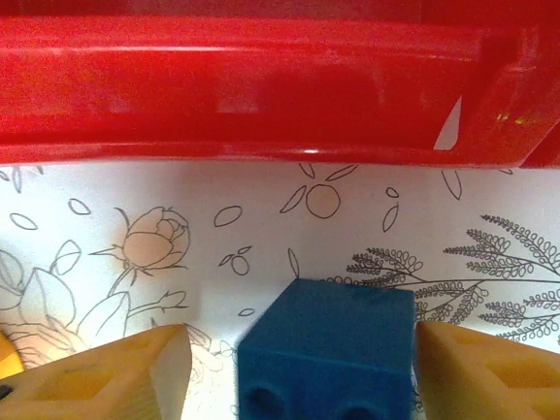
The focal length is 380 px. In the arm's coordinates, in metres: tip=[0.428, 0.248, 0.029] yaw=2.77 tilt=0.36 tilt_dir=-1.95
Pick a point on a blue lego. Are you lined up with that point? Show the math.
Blue lego: pixel (329, 354)
Spot straight below the gripper: (302, 341)
Gap right in the image: about 0.004 m
Gap up in the image: about 0.008 m, after correcting for the viewing angle (in raw pixels, the point is below the landing spot)
Image right, in the arm's axes = (cos(yaw), sin(yaw)) = (cos(2.77), sin(2.77)) = (-0.932, 0.363)
Image up, in the arm's axes = (-sin(yaw), cos(yaw)) = (-0.363, -0.932)
Move = gap right * image right + gap up * image up = 0.004 * (-0.932, 0.363) + 0.008 * (-0.363, -0.932) = (-0.007, -0.006) m
New position = tip + move = (0.428, 0.248) + (-0.007, -0.006) = (0.421, 0.242) m
Length of the move = sqrt((-0.007)^2 + (-0.006)^2) = 0.009 m
Lined up (within 0.02 m)? 0.009 < 0.02, so yes
